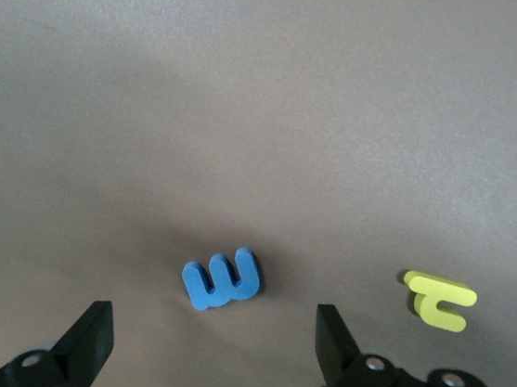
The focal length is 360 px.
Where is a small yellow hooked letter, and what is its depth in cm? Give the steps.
Location: (433, 290)
Edge pixels: (430, 325), (443, 279)
Span in pixels = sqrt((443 - 430)^2 + (325 - 279)^2) = 48 px
Actual span: about 2.5 cm
Distance from the camera = focal length * actual span / span in pixels = 360 * 2.5 / 48 = 18.8 cm
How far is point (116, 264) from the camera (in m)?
0.188
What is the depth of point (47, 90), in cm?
17.5
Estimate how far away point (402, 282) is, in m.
0.182
